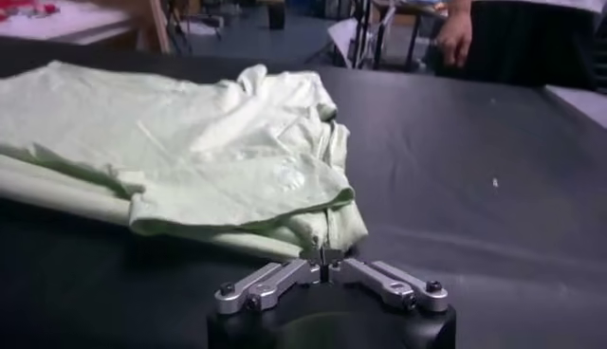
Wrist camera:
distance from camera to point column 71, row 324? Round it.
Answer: Depth: 20 centimeters.
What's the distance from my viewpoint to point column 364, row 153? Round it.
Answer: It's roughly 37 centimeters from the lens.
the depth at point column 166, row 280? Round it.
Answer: Depth: 22 centimeters.
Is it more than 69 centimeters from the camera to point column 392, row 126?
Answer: No.
